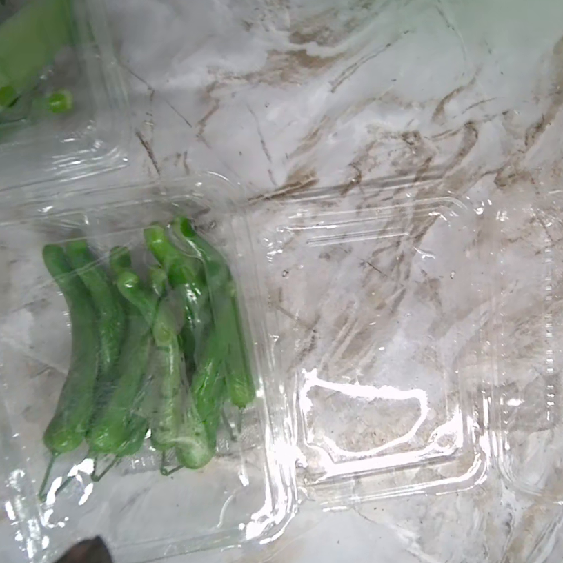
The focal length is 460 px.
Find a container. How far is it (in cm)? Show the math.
Position in the image: (155, 514)
Opposite edges: (86, 190), (154, 558)
Span in pixels = sqrt((154 - 86)^2 + (558 - 190)^2) = 374 px
Physical span ≈ 21.6 cm
Depth = focal length * physical span / span in pixels = 460 * 21.6 / 374 = 26.6 cm
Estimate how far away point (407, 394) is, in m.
0.297
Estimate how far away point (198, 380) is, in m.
0.245
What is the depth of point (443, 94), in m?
0.270
